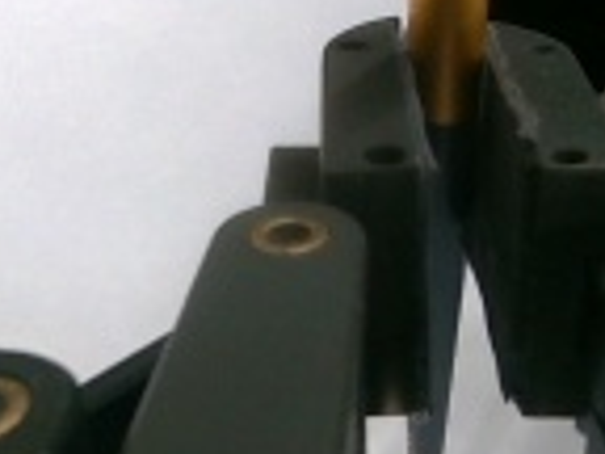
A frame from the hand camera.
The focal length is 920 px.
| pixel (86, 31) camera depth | 38 cm |
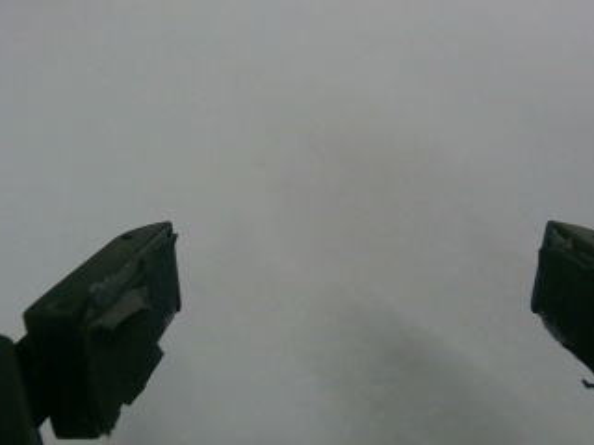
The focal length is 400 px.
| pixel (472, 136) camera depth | 18 cm |
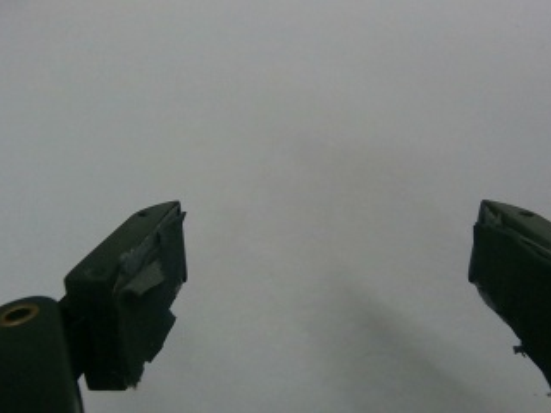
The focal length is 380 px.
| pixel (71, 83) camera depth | 23 cm |
